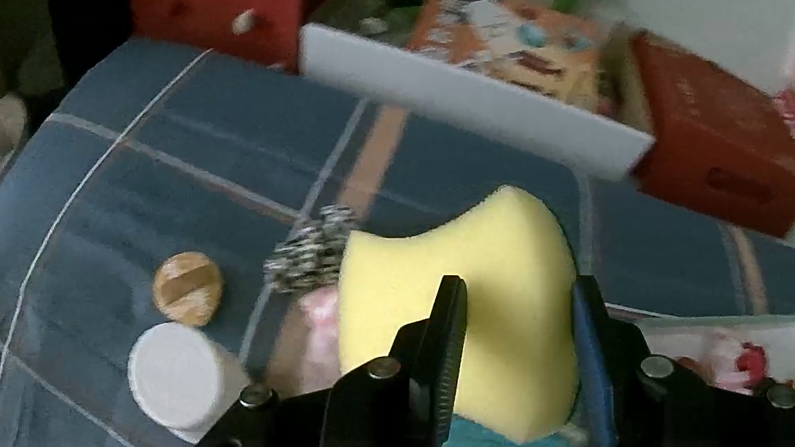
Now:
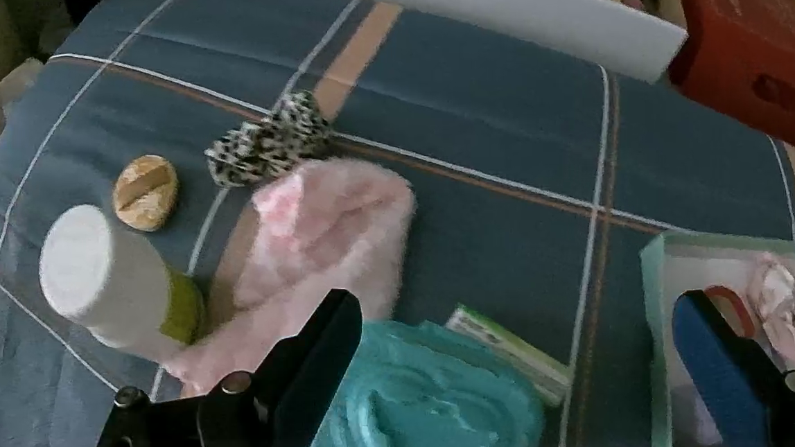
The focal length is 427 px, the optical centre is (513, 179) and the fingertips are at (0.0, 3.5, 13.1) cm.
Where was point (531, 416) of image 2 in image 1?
out of view
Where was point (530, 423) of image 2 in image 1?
out of view
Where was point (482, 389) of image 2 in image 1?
out of view
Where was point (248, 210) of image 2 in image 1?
[294, 311]
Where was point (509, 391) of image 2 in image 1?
out of view
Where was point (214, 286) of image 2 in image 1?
[269, 378]
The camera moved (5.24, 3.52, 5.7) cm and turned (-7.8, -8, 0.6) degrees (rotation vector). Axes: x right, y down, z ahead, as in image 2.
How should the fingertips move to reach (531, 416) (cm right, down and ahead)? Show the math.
Match in image 1: out of view, so can't triangulate
Depth ~ 13.9 cm
Right of the camera ~ 0.7 cm
Down from the camera ~ 8.7 cm
Offset = (right, down, depth) - fingertips = (0.7, 8.7, 13.9) - (0.0, 3.5, 13.1) = (0.7, 5.2, 0.8) cm
Between the fingers? no
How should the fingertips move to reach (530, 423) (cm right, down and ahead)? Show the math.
Match in image 1: out of view, so can't triangulate
Depth ~ 13.7 cm
Right of the camera ~ 0.6 cm
Down from the camera ~ 8.9 cm
Offset = (right, down, depth) - fingertips = (0.6, 8.9, 13.7) - (0.0, 3.5, 13.1) = (0.6, 5.4, 0.6) cm
Between the fingers? no
